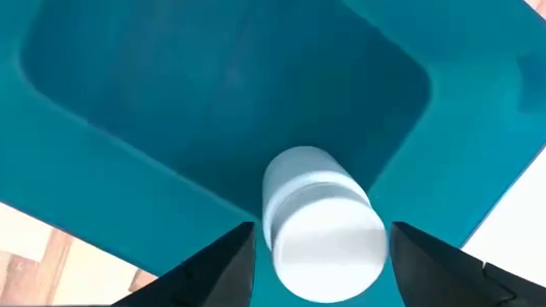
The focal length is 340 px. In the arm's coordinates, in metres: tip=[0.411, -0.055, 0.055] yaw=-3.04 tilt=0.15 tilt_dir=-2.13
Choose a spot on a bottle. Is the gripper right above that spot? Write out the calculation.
Bottle: at (322, 228)
Spot straight below the gripper: (331, 240)
Offset right in the image ≈ -0.004 m
Offset up in the image ≈ 0.007 m
Image right, in the arm's axes = (cos(yaw), sin(yaw)) = (cos(-3.04), sin(-3.04)) = (-0.995, -0.101)
Image up, in the arm's axes = (-sin(yaw), cos(yaw)) = (0.101, -0.995)
Move = offset right * image right + offset up * image up = -0.004 * (-0.995, -0.101) + 0.007 * (0.101, -0.995) = (0.005, -0.007) m
New position = tip + move = (0.411, -0.055) + (0.005, -0.007) = (0.416, -0.062) m
Length of the move = sqrt(0.005^2 + (-0.007)^2) = 0.009 m
Lined up (within 0.02 m)? 0.009 < 0.02, so yes
